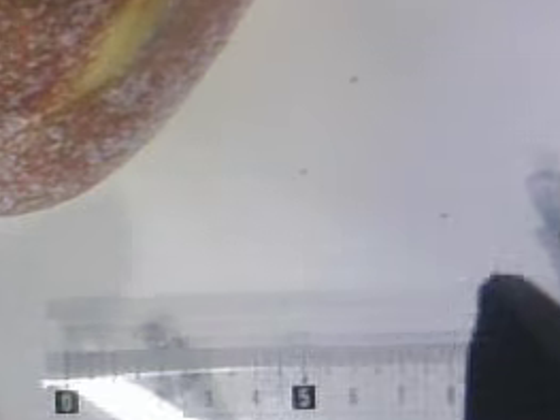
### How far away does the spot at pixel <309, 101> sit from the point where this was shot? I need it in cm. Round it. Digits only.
23

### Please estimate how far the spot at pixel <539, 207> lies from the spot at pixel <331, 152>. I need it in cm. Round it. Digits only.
5

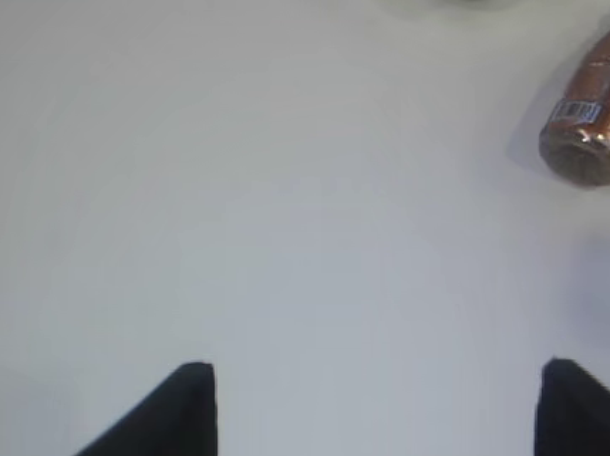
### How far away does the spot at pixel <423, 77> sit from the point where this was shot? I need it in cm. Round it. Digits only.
52

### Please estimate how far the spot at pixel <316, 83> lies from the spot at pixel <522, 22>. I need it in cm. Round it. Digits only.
16

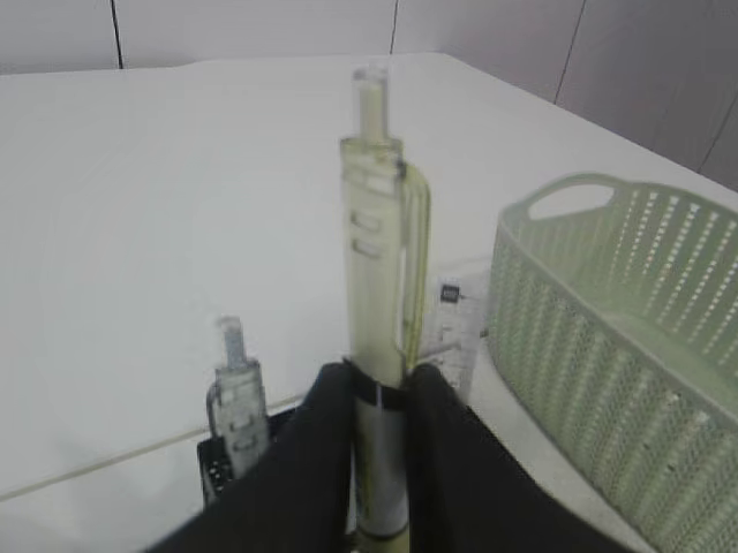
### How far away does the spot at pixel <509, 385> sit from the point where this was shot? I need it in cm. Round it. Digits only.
32

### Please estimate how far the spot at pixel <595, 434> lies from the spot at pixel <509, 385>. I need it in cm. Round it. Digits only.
7

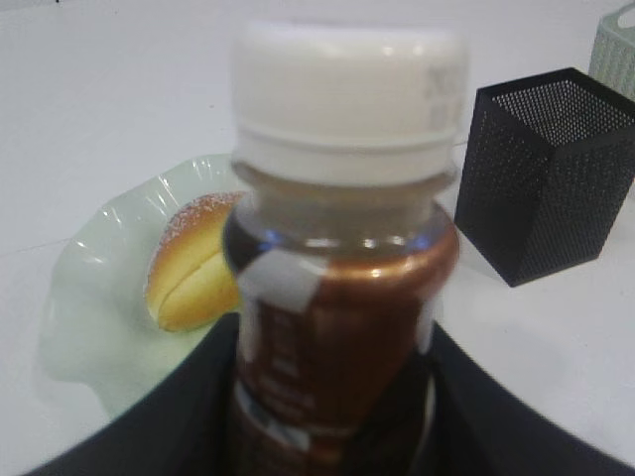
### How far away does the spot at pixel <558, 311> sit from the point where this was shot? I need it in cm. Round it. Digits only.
31

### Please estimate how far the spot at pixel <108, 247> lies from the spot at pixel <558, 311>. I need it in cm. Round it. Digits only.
29

